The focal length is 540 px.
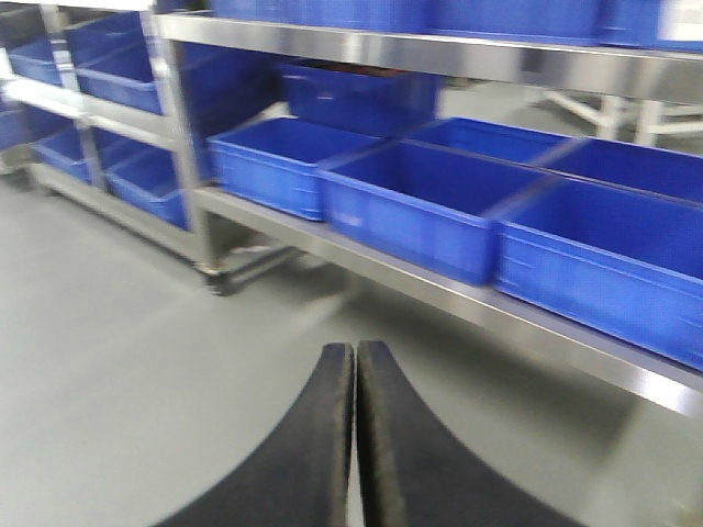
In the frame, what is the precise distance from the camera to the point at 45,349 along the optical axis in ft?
5.282

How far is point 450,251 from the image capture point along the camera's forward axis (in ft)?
3.769

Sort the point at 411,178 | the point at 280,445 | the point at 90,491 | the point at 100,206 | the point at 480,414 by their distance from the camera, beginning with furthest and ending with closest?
the point at 100,206 → the point at 411,178 → the point at 480,414 → the point at 90,491 → the point at 280,445

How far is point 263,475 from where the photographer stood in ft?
0.226

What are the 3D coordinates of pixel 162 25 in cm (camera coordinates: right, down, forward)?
(-48.9, -58.7, 145.1)

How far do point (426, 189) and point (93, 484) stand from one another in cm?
108.0

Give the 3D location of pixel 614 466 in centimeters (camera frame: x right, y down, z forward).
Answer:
(58.3, 47.8, 118.8)

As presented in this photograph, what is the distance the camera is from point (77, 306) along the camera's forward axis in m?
1.810

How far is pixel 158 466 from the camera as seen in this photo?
122.2 cm

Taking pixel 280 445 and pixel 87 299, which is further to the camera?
pixel 87 299

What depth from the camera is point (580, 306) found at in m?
1.016

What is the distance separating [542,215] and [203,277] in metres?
1.158

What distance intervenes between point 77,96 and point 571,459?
1.987 meters

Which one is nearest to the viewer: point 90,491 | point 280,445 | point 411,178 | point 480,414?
point 280,445

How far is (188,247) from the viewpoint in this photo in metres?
1.903

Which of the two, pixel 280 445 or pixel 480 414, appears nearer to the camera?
pixel 280 445

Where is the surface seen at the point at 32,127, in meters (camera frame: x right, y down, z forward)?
(-1.483, -0.564, 2.592)

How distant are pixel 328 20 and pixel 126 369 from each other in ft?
3.500

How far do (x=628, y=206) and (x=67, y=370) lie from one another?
1487 mm

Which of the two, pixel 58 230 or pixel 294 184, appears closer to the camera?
pixel 294 184

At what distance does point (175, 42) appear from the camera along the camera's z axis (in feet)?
4.885

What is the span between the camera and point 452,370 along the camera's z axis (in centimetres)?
148.1

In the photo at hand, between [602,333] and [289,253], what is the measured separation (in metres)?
1.289
